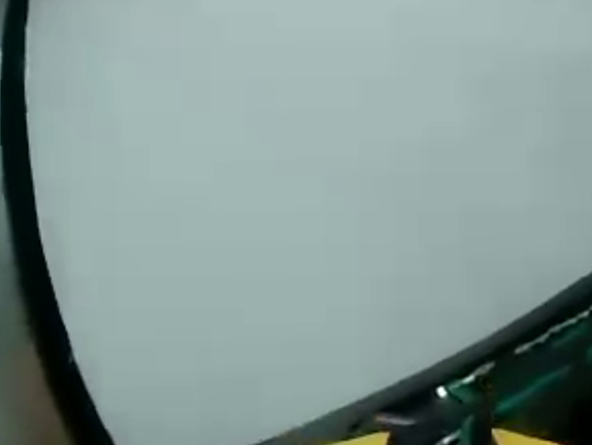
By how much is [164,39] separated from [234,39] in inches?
5.92

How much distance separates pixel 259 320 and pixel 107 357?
29.6cm

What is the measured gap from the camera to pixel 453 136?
623 millimetres

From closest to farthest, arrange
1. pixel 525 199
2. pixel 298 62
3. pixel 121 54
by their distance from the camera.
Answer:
pixel 525 199, pixel 298 62, pixel 121 54

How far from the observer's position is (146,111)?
737mm

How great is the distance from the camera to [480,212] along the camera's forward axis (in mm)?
598

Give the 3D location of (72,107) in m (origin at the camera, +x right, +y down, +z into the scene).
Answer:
(-0.473, -0.226, 0.784)

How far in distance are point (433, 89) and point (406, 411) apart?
51.5cm

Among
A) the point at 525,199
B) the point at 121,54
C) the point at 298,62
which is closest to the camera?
the point at 525,199

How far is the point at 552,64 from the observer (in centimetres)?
60.8

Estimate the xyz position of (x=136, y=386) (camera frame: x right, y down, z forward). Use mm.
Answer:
(-286, 260, 663)

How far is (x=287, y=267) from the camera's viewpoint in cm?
64.1

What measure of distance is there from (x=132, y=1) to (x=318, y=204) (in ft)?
2.03

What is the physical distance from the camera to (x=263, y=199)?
664 millimetres

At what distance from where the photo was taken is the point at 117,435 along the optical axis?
65.8 cm

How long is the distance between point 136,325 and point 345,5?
0.64 m

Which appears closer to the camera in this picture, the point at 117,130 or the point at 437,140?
the point at 437,140

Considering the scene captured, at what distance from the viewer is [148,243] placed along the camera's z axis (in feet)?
2.28

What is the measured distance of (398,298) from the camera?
60.3cm

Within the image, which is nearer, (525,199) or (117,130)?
(525,199)

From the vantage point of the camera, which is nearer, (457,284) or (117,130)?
(457,284)

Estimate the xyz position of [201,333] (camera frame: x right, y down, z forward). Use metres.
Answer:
(-0.153, 0.165, 0.653)

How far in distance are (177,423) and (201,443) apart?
0.168ft
